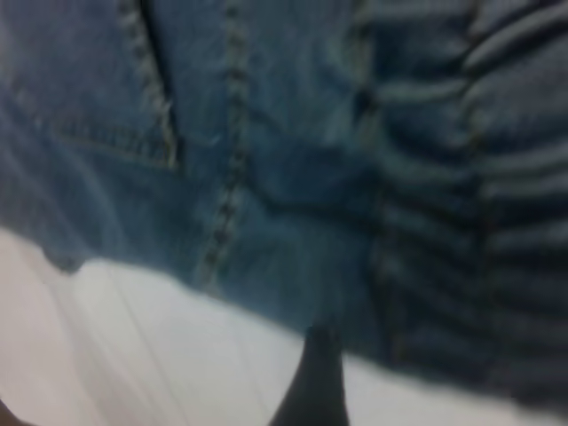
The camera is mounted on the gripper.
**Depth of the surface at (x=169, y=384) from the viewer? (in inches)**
~13.2 inches

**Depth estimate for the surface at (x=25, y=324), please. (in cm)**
~44.3 centimetres

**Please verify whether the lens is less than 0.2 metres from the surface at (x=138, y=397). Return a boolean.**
false

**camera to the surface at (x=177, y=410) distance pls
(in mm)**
~349 millimetres

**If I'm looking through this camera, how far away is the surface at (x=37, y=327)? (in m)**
~0.429 metres

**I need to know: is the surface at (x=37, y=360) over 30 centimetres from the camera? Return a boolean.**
true

